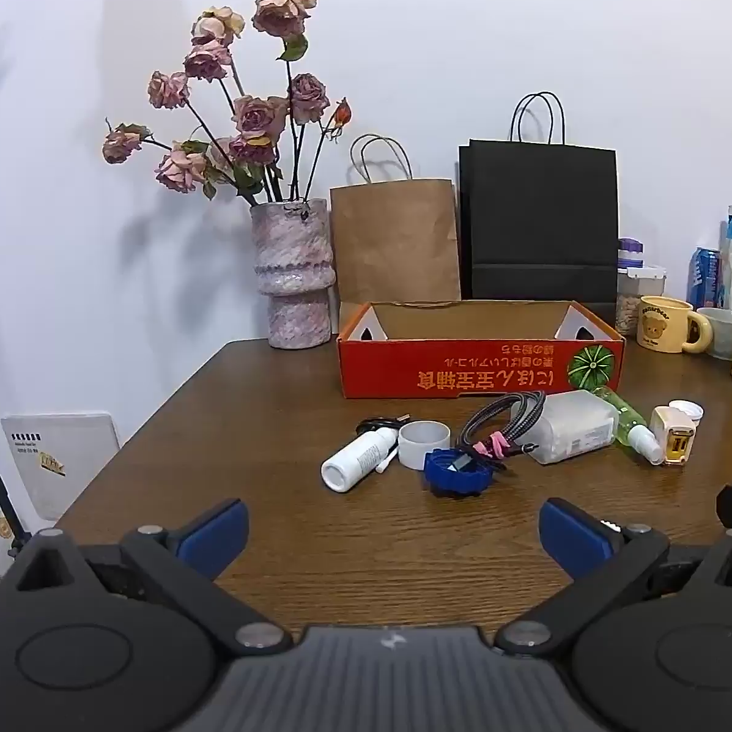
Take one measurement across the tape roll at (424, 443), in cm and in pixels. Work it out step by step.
Real span ≈ 4.5 cm
Opposite edges: (397, 445), (450, 445)
Span in the image = 450 - 397 = 53 px
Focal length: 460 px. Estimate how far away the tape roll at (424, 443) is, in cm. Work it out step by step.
Distance from the camera = focal length · real span / span in the image = 460 · 4.5 / 53 = 39.1 cm
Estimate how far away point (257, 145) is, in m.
0.537
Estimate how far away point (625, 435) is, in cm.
39.0
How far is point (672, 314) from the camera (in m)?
0.636
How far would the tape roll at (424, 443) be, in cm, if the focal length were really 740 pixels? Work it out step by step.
Distance from the camera = focal length · real span / span in the image = 740 · 4.5 / 53 = 62.8 cm
